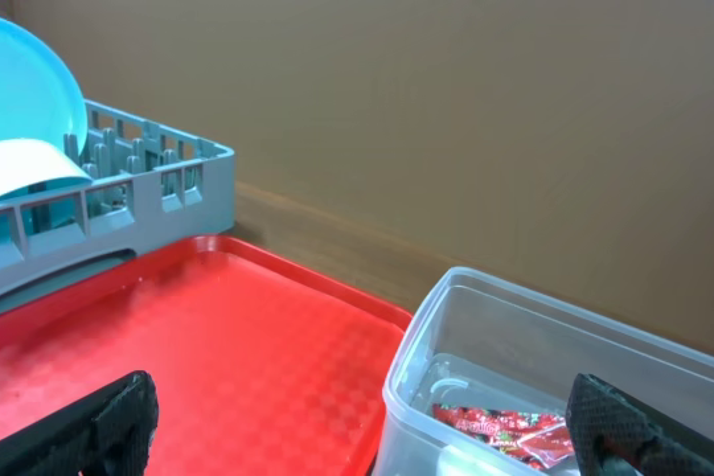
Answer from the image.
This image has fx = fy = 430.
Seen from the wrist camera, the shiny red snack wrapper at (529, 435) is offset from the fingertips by 0.13m to the right.
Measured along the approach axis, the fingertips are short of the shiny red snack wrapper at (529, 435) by 0.16m.
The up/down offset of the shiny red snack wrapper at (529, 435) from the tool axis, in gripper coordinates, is 0.20m down.
